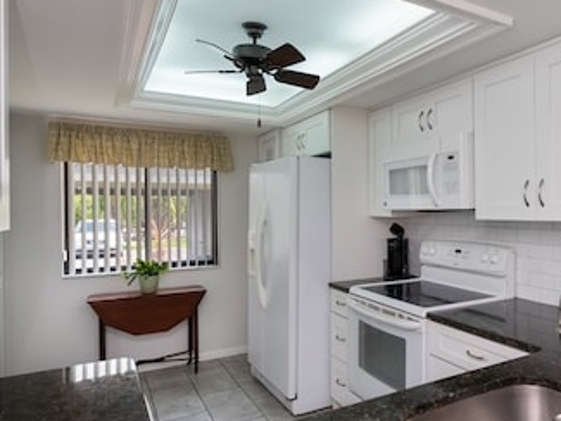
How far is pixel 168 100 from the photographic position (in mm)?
3632

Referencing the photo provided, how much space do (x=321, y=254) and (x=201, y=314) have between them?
186 centimetres

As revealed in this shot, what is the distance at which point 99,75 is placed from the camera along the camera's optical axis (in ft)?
9.88

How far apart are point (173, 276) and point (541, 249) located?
3476mm

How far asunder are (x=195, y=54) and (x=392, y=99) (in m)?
1.31

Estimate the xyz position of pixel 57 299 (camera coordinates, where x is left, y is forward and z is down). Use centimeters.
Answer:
(185, 441, 78)

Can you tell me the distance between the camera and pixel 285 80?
99.1 inches

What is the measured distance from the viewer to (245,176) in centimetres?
493

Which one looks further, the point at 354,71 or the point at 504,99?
the point at 354,71

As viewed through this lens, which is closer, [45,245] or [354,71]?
[354,71]

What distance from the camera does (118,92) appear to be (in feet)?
11.1

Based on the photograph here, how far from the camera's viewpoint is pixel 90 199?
14.8 feet

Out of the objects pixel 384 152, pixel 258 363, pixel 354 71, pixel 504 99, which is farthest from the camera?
pixel 258 363

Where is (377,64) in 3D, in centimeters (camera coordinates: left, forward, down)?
(-56, 250, -83)

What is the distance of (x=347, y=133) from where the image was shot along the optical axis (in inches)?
134

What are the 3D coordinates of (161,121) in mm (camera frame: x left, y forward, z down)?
(981, 4318, -778)

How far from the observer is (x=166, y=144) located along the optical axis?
180 inches

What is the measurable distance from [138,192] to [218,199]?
72 centimetres

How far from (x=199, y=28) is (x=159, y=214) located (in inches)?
94.7

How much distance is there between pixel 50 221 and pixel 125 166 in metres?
0.75

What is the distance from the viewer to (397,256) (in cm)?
337

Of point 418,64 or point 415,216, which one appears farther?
point 415,216

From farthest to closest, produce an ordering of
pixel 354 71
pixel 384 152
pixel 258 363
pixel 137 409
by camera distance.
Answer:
pixel 258 363, pixel 384 152, pixel 354 71, pixel 137 409
